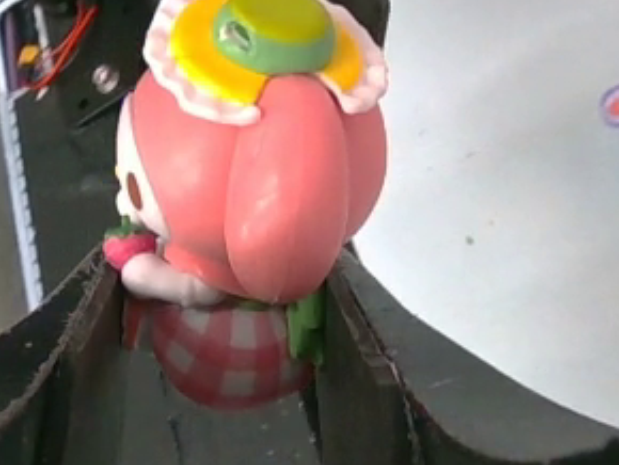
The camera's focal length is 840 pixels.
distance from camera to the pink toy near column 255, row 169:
10 cm
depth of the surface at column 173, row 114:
10 cm
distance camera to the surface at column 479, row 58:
34 cm
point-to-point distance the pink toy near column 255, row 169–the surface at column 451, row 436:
4 cm
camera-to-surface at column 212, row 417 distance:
35 cm
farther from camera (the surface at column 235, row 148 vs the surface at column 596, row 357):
the surface at column 596, row 357
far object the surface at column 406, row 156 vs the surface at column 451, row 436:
the surface at column 406, row 156
